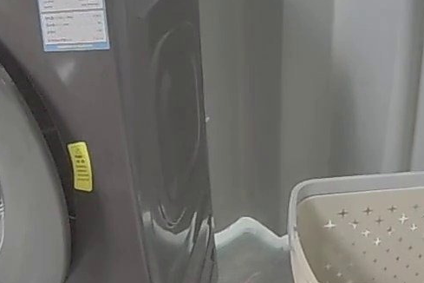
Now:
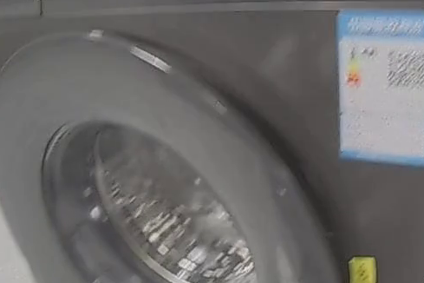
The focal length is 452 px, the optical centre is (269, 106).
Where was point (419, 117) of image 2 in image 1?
[95, 10]
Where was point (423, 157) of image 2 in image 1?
[104, 43]
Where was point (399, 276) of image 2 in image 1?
[107, 156]
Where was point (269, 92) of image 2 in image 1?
out of view
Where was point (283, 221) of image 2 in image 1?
[1, 107]
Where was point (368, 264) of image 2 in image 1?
[82, 149]
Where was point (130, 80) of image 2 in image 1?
out of view
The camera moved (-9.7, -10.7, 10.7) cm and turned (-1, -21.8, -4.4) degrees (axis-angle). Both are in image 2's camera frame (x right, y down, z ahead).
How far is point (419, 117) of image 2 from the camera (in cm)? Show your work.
Same point in image 1: (95, 10)
Lens distortion: too large to triangulate
Estimated depth ≈ 30.4 cm
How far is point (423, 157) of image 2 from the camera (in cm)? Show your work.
Same point in image 1: (104, 43)
Lens distortion: too large to triangulate
Estimated depth ≈ 31.2 cm
